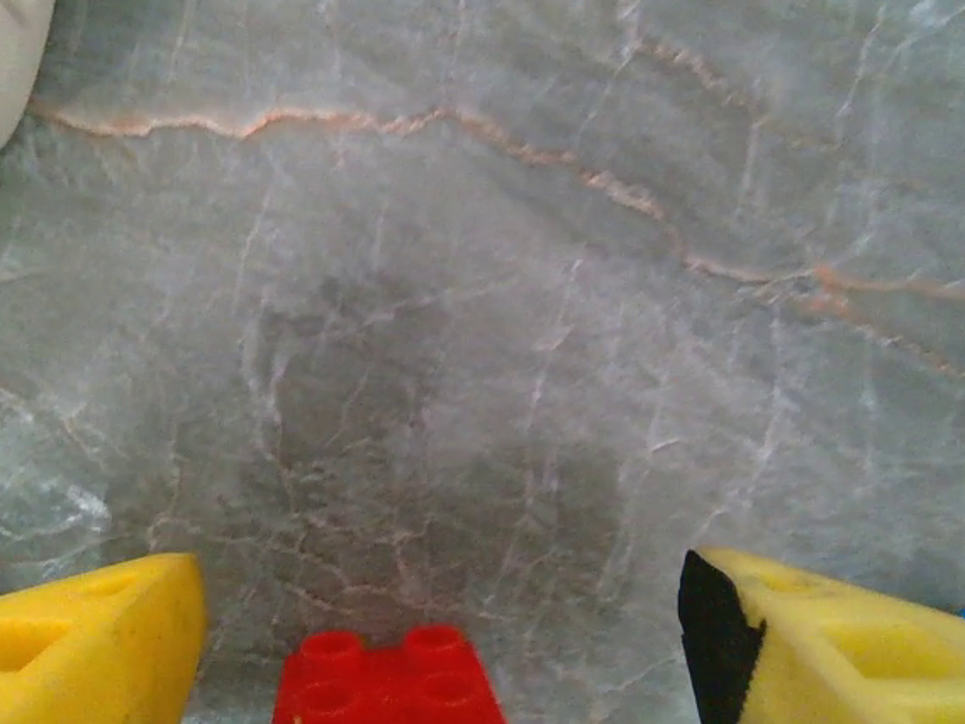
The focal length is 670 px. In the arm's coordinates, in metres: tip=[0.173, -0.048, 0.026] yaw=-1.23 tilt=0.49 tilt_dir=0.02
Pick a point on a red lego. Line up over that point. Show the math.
Red lego: pixel (389, 689)
Spot straight below the gripper: (416, 546)
Offset right in the image ≈ -0.006 m
Offset up in the image ≈ -0.014 m
Image right, in the arm's axes = (cos(yaw), sin(yaw)) = (cos(-1.23), sin(-1.23)) = (0.334, -0.942)
Image up, in the arm's axes = (-sin(yaw), cos(yaw)) = (0.942, 0.334)
Move = offset right × image right + offset up × image up = -0.006 × (0.334, -0.942) + (-0.014) × (0.942, 0.334) = (-0.015, 0.001) m
Goal = tip + move = (0.173, -0.048) + (-0.015, 0.001) = (0.158, -0.047) m
Length of the move = √((-0.015)² + 0.001²) = 0.015 m
Already lined up (within 0.02 m)? 0.015 < 0.02, so yes
